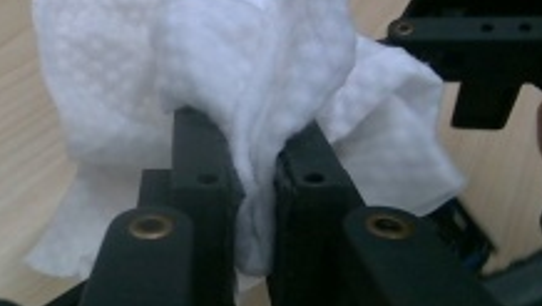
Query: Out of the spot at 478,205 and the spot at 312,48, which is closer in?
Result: the spot at 312,48
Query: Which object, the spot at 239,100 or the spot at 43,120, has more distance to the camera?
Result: the spot at 43,120
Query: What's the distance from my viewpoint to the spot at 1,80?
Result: around 21.9 centimeters
